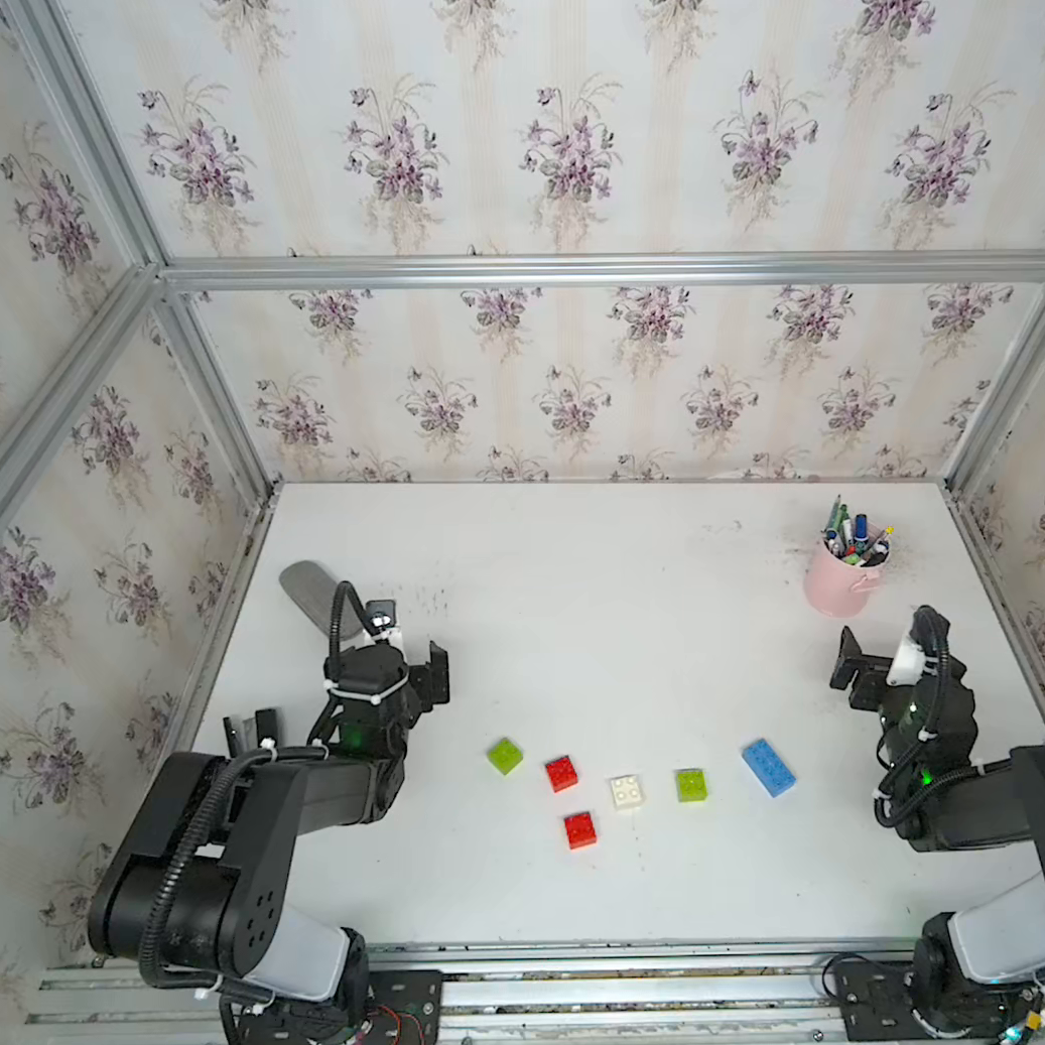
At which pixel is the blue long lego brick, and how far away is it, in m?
(775, 775), 0.895 m
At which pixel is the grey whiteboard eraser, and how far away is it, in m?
(306, 581), 1.047 m
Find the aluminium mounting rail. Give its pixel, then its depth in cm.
(88, 1009), 75.1 cm
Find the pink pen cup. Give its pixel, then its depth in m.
(834, 585), 0.991 m
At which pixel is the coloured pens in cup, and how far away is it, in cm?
(847, 536), 102.7 cm
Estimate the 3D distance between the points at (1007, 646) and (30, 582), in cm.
119.8
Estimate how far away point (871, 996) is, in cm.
74.5
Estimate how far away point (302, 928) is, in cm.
58.1
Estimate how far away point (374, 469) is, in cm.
122.8
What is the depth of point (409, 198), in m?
0.92
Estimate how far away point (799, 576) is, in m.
1.10
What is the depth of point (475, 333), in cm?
105.9
